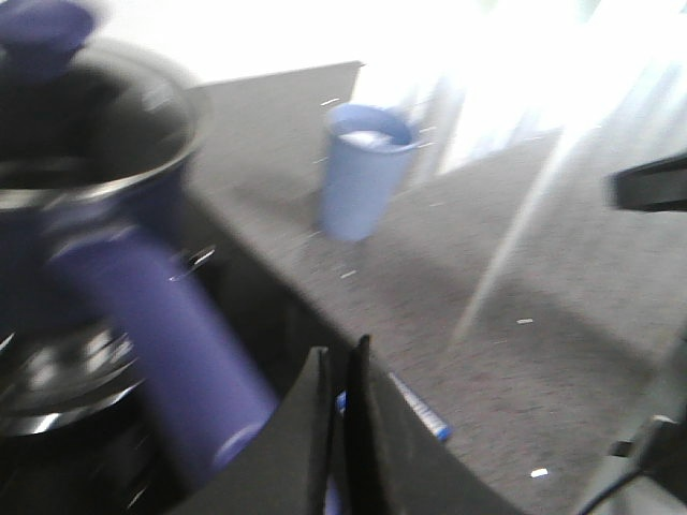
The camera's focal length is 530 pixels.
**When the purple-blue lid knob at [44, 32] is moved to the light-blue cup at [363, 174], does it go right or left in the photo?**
right

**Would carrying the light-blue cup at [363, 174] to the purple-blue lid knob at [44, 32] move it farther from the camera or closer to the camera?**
closer

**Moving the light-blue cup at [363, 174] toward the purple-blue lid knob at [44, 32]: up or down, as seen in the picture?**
up

